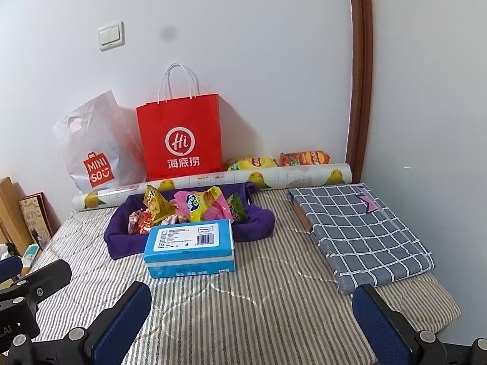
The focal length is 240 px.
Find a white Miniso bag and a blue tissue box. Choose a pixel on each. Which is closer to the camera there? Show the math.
White Miniso bag: at (101, 151), depth ≈ 55.3 cm
Blue tissue box: at (197, 248), depth ≈ 37.6 cm
Depths: 37.6 < 55.3
Closer: blue tissue box
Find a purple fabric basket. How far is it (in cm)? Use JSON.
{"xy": [259, 226], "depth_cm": 46.8}
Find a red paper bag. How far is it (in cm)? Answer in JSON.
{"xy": [180, 130], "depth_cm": 59.6}
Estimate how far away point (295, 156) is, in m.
0.749
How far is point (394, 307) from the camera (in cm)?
31.3
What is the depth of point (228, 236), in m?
0.401
